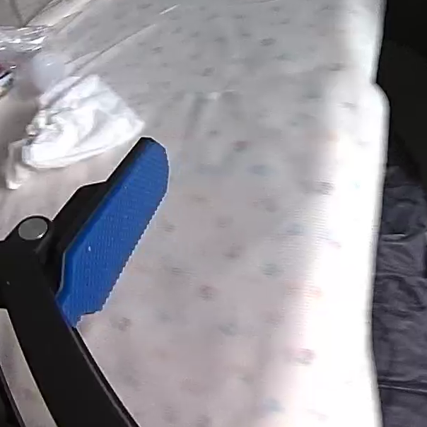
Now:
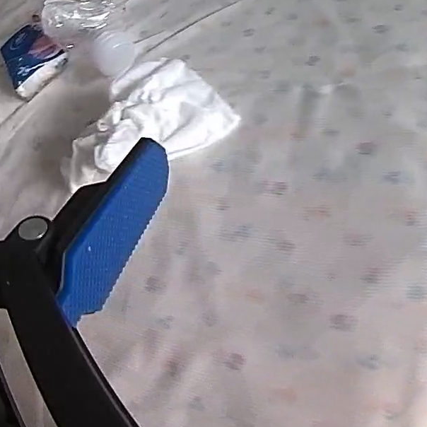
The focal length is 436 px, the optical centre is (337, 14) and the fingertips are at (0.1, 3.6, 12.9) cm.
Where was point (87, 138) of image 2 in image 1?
[20, 141]
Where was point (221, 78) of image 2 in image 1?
[131, 90]
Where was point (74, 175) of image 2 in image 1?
[10, 173]
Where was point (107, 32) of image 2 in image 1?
[42, 53]
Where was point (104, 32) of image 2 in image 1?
[39, 53]
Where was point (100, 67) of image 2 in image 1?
[36, 84]
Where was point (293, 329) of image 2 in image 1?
[169, 299]
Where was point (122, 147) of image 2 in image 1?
[45, 146]
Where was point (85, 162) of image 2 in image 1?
[17, 161]
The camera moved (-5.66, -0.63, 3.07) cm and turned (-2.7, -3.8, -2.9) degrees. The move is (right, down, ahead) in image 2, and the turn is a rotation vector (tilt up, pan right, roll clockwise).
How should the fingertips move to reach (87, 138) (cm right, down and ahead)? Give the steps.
Same point in image 1: (20, 141)
Lens distortion: too large to triangulate
Depth by eye ~ 20.2 cm
Right of the camera ~ -13.6 cm
Down from the camera ~ 6.7 cm
Offset = (right, down, depth) - fingertips = (-13.6, 6.7, 20.2) - (0.1, 3.6, 12.9) = (-13.7, 3.1, 7.3) cm
If I closed now, would that point be between the fingertips? no
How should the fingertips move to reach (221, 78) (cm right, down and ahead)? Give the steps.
Same point in image 1: (131, 90)
Lens distortion: too large to triangulate
Depth by eye ~ 26.3 cm
Right of the camera ~ -7.2 cm
Down from the camera ~ 4.0 cm
Offset = (right, down, depth) - fingertips = (-7.2, 4.0, 26.3) - (0.1, 3.6, 12.9) = (-7.3, 0.4, 13.4) cm
If I closed now, would that point be between the fingertips? no
